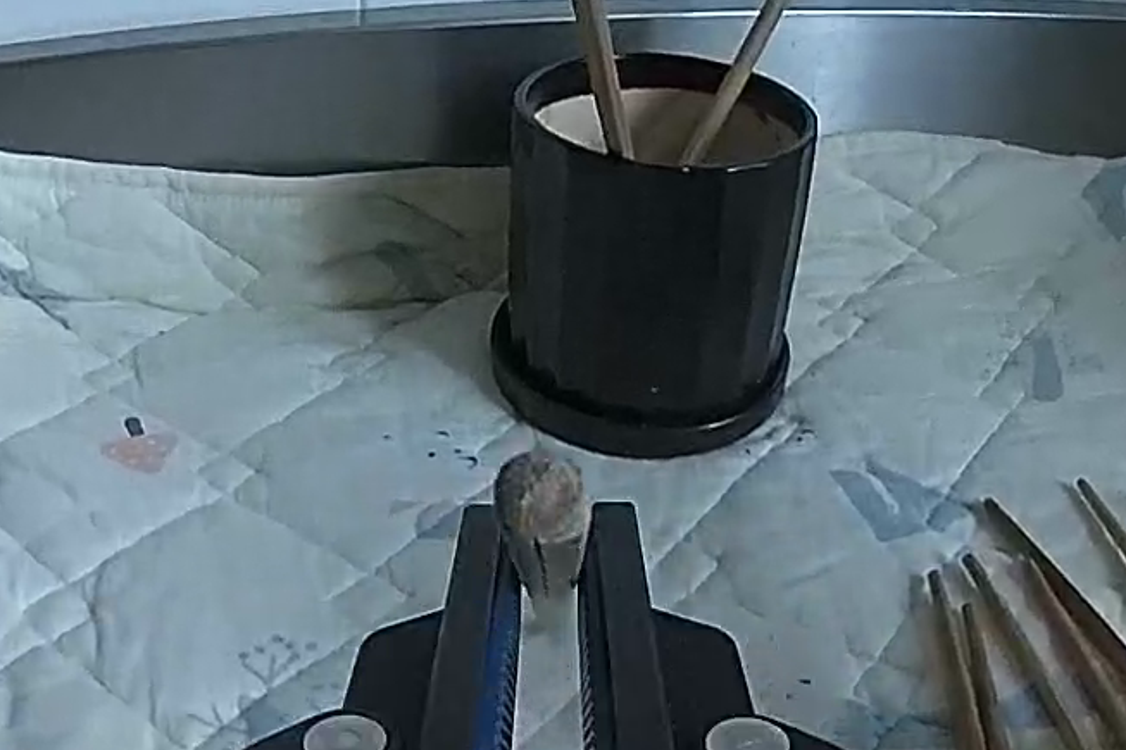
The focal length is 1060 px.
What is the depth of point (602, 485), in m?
0.35
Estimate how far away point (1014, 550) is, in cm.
32.5
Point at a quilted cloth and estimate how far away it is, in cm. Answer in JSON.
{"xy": [126, 437], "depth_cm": 35.7}
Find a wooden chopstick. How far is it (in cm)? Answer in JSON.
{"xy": [538, 504], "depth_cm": 11.8}
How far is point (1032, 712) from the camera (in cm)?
26.5
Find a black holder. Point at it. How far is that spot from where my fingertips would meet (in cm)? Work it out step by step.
Where the fingertips would meet: at (554, 531), depth ≈ 13.1 cm
Black holder: at (650, 264), depth ≈ 34.0 cm
Forward = object depth − fingertip depth = 34.0 − 13.1 = 20.9 cm
Right of the fingertips ≈ 3.0 cm
Down from the fingertips ≈ -3.2 cm
Straight-line distance = √(forward² + right² + down²) = √(20.9² + 3.0² + (-3.2)²) = 21.4 cm
